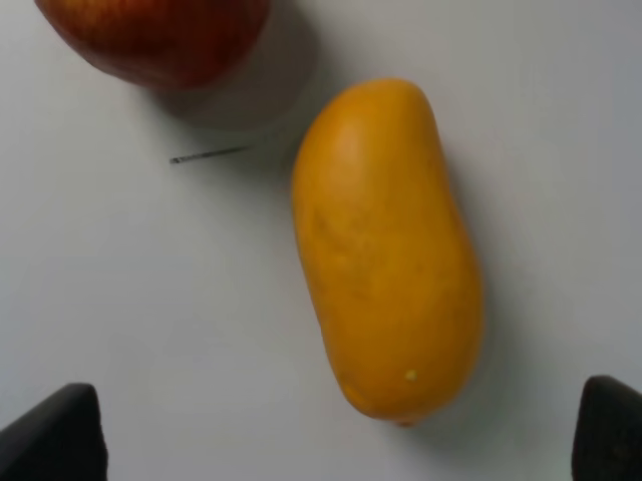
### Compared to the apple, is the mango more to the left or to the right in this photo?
right

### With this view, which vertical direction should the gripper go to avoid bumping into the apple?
down

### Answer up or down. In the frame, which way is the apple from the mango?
up

